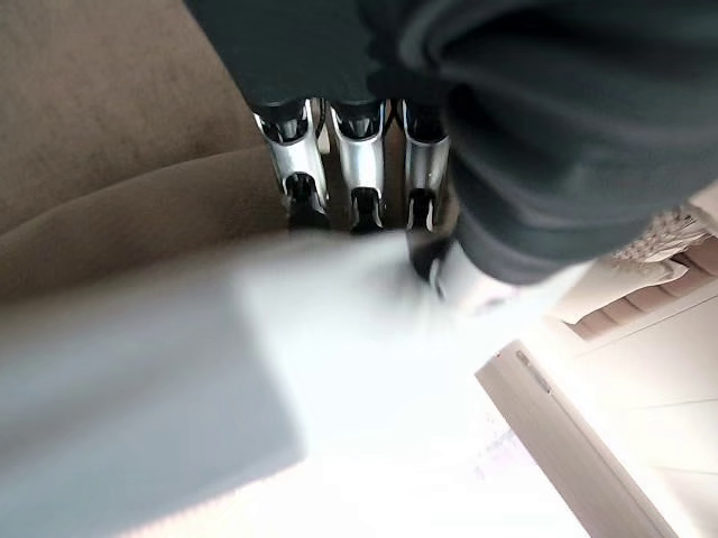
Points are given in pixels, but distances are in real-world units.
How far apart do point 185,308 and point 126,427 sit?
0.040 m

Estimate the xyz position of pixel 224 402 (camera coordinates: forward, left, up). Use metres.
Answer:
(0.115, 0.046, -0.037)

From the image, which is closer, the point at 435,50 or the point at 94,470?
the point at 435,50

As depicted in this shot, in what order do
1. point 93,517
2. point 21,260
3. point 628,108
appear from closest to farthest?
point 628,108 < point 93,517 < point 21,260

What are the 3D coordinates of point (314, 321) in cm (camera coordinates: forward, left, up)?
(11.7, 1.7, -1.1)

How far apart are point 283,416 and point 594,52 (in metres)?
0.117

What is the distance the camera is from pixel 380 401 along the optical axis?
12.0cm

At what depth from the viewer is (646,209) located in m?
0.065

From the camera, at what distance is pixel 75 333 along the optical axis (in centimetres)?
11.4

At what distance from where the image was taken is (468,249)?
0.091m

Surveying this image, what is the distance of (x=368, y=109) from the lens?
0.110m

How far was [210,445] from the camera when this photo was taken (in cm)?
11.3

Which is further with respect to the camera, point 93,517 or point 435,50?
point 93,517

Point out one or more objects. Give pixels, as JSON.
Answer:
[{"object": "white cloth", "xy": [370, 371]}]

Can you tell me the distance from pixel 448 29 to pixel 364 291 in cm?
7.5

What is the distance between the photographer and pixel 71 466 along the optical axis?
10.7cm

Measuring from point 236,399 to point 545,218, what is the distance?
103mm

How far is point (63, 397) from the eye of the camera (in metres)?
0.110
